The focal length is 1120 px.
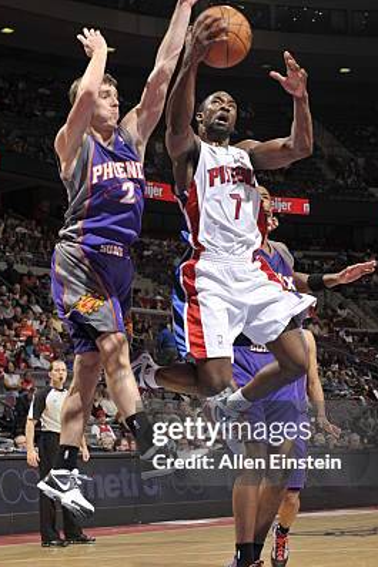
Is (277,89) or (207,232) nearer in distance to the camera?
(207,232)

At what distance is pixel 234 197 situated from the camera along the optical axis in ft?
19.3

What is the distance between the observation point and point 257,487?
6017 millimetres

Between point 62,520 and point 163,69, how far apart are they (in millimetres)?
6927

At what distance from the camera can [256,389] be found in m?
5.84

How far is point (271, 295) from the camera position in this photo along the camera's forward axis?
5714mm

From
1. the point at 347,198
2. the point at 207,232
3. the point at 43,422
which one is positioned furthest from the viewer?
the point at 347,198

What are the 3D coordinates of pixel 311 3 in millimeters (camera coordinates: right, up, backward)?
(3441, 7859, -31483)

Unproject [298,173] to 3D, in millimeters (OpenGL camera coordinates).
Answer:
(3192, 3212, -32568)

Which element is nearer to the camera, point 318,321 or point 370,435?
point 370,435

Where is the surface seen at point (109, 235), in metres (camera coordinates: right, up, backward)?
(-0.42, 0.25, -5.83)

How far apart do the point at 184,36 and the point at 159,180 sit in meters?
23.1

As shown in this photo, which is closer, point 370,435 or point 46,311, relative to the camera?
point 370,435

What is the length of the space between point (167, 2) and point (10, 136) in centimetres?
519

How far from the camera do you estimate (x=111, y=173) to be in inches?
231

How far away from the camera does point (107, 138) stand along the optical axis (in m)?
6.03

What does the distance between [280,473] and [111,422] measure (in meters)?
8.63

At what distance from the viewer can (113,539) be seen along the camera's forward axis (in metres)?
11.6

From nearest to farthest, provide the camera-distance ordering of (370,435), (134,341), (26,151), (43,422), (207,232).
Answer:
(207,232), (43,422), (370,435), (134,341), (26,151)

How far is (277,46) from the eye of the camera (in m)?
29.7

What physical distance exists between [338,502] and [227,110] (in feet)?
36.5

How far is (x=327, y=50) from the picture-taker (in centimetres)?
3027

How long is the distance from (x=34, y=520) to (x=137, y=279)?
47.4ft
